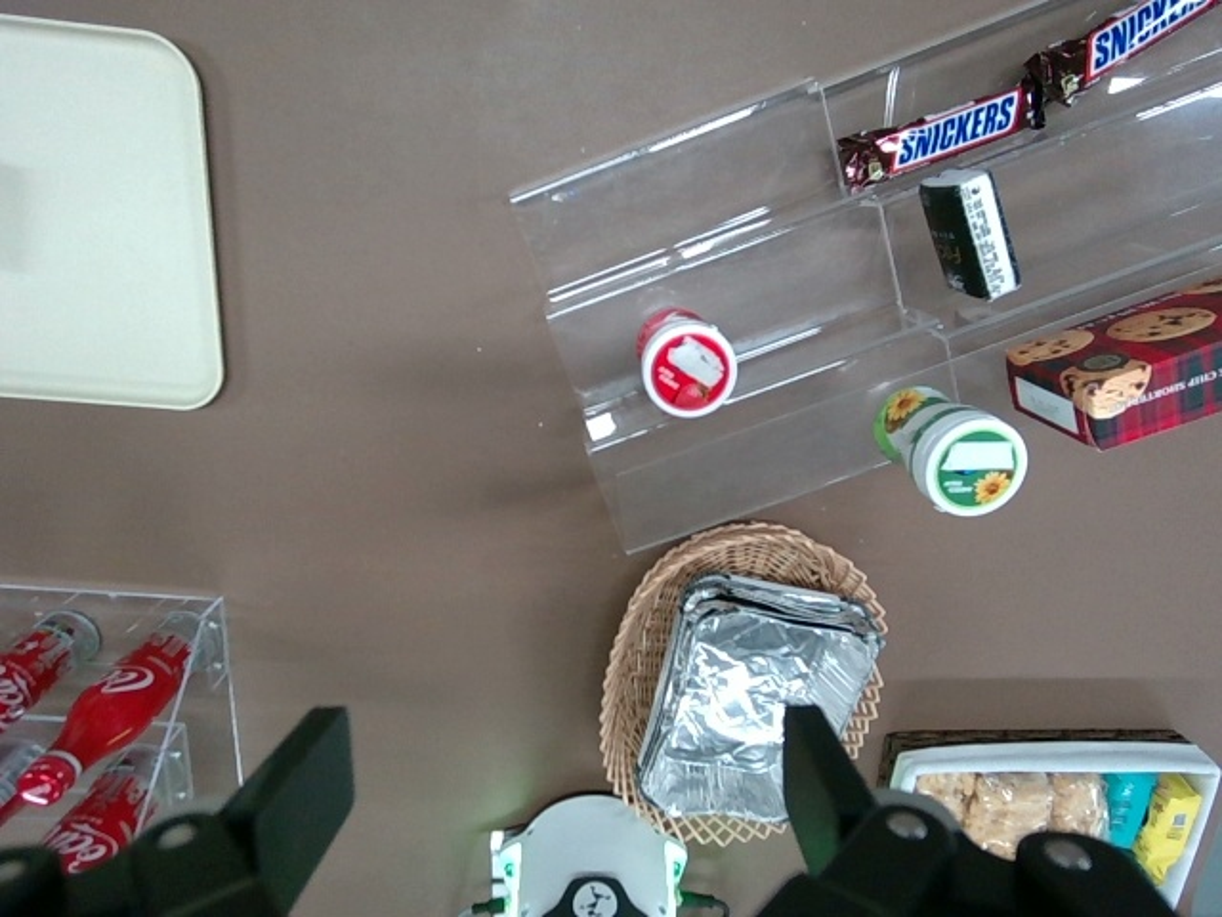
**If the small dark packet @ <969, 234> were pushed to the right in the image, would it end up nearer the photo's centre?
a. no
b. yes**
a. no

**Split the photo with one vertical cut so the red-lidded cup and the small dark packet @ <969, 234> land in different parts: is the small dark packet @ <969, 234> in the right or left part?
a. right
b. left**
a. right

